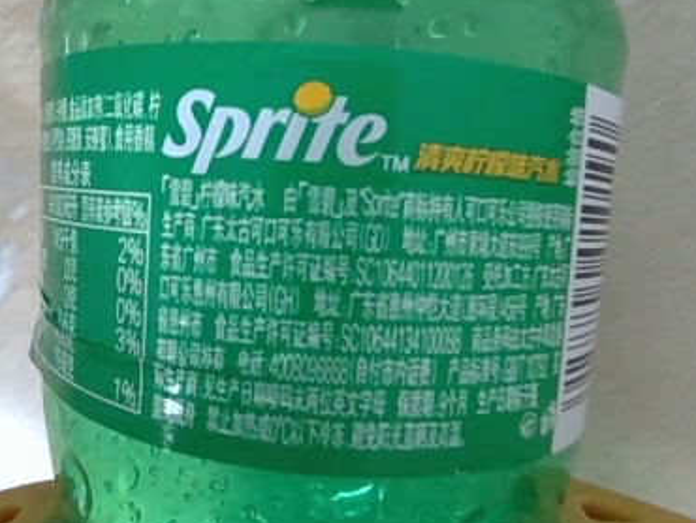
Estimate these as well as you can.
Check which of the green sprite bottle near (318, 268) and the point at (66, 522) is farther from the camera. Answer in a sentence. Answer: Given the green sprite bottle near (318, 268) and the point at (66, 522), the farther one from the lens is the point at (66, 522).
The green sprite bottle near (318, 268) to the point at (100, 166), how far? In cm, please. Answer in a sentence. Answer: The 3D distance between the green sprite bottle near (318, 268) and the point at (100, 166) comes to 2.1 centimetres.
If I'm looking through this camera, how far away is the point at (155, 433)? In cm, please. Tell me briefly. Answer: The depth of the point at (155, 433) is 6.0 centimetres.
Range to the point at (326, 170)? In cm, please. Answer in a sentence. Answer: In camera coordinates, the point at (326, 170) has a depth of 5.5 centimetres.
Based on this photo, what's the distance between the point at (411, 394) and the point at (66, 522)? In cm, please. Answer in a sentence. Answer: In the real scene, the point at (411, 394) and the point at (66, 522) are separated by 4.2 centimetres, point to point.
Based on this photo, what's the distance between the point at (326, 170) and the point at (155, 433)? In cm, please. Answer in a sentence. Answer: The point at (155, 433) lies at a distance from the point at (326, 170) of about 2.5 centimetres.
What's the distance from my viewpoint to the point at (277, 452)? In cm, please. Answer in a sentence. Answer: Measured from the camera, the point at (277, 452) is 5.7 centimetres away.
